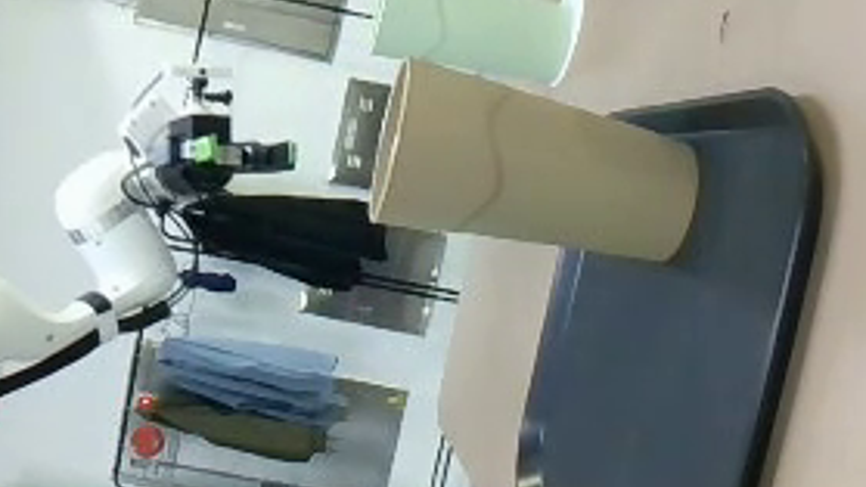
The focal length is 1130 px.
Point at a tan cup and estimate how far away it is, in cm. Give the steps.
Location: (479, 156)
Opposite edges: (380, 139), (696, 186)
Size in the image = √((696 − 380)² + (186 − 139)²) = 319 px
Real size ≈ 16.1 cm
Distance = focal length × real size / size in the image = 1130 × 16.1 / 319 = 57.0 cm
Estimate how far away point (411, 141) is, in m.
0.524
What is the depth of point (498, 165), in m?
0.534
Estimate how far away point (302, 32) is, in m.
4.273
